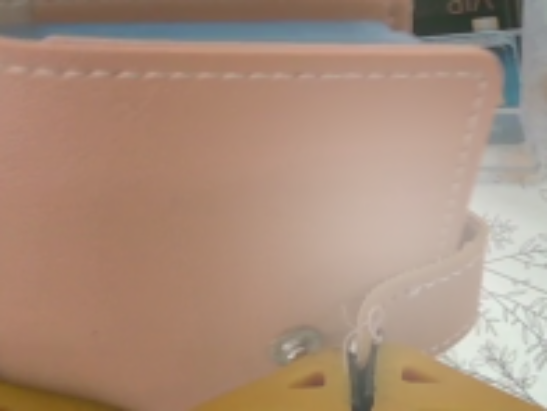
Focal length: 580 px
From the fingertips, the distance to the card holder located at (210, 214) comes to 38 mm.
